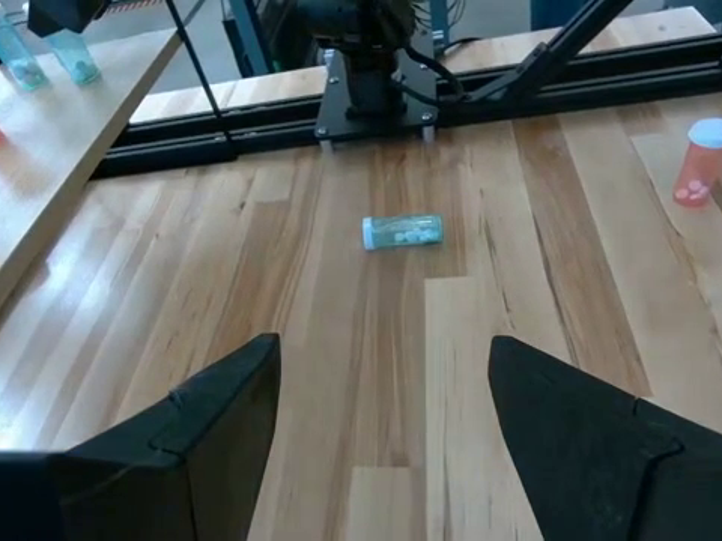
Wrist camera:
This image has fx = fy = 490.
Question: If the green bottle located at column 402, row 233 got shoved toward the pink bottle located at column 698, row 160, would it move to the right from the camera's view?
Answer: yes

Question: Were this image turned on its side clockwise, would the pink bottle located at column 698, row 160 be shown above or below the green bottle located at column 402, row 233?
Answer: below

